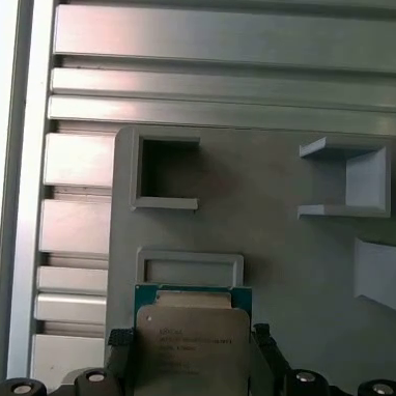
In three-dimensional space, how far apart are the cpu at <190, 357> and the spot at <38, 105> (inches)? Just the number.

6.7

If I'm looking through this camera, how far away is the cpu at <190, 357> (inches)? Just the number.

6.1

Tell me the distance between the spot at <201, 280> and the spot at <299, 390>. Use inches. Just the number.

4.8

For my depth test, please say which of the spot at <299, 390> and the spot at <257, 174> is the farther object.

spot at <257, 174>

